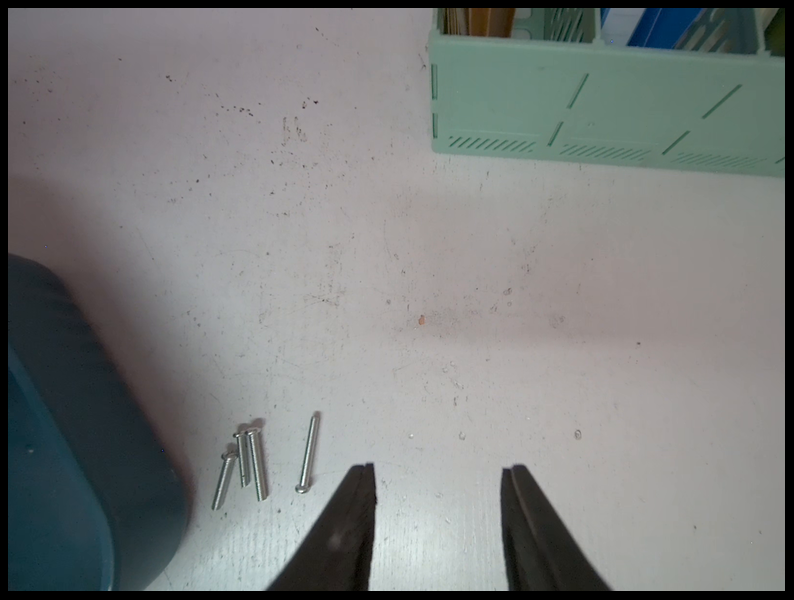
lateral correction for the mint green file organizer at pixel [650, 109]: Right.
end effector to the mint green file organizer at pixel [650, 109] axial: 15.7cm.
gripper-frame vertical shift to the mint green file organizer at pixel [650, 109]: Up: 9.5cm.
